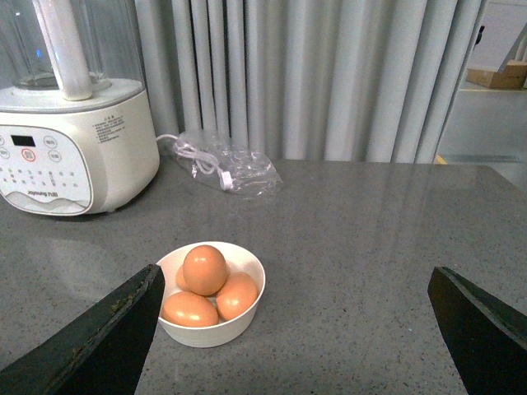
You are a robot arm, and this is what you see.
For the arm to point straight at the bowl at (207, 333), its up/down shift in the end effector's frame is 0.174 m down.
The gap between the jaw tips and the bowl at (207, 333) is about 0.216 m.
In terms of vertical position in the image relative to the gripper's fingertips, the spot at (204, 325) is further down.
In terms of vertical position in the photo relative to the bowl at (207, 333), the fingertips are further up.
